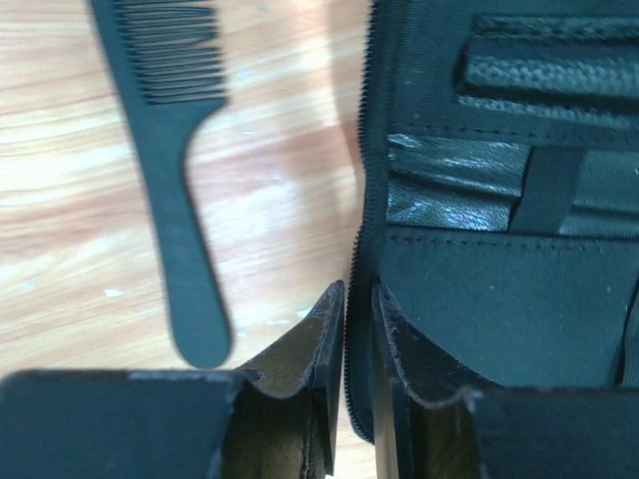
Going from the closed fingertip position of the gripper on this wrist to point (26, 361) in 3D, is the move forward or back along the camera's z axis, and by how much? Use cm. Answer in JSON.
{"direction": "forward", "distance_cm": 1.9}

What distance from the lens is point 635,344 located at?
15.4cm

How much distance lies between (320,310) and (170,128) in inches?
3.02

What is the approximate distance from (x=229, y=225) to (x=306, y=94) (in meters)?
0.05

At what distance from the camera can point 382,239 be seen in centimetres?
14.8

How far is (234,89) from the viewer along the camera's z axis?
0.454 ft

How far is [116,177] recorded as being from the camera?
5.81 inches

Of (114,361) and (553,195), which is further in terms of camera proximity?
(114,361)

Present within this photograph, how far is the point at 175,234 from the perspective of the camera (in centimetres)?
15.1

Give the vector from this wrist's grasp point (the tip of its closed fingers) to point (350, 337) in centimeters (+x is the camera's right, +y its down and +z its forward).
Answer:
(-0.1, 1.6, 0.5)

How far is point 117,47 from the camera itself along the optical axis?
0.14m

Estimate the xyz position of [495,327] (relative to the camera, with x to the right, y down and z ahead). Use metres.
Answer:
(0.066, 0.033, 0.156)

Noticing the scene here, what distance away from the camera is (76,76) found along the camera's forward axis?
0.14 metres

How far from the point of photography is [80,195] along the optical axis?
0.15 metres

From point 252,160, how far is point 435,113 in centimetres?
6.1

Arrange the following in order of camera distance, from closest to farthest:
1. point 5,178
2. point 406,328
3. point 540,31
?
point 406,328 < point 540,31 < point 5,178

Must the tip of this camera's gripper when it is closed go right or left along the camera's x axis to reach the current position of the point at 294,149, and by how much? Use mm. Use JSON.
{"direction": "left", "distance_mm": 21}

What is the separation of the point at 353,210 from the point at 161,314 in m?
0.08

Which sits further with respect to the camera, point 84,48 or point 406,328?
point 84,48

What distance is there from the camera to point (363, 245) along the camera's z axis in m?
0.15

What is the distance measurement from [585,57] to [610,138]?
0.03 meters

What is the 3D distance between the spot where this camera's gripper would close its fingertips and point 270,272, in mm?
31

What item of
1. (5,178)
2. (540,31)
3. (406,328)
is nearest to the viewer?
(406,328)

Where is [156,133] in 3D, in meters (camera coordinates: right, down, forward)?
(-0.051, -0.034, 0.142)

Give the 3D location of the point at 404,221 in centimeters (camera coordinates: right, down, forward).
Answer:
(3.0, -0.6, 14.7)
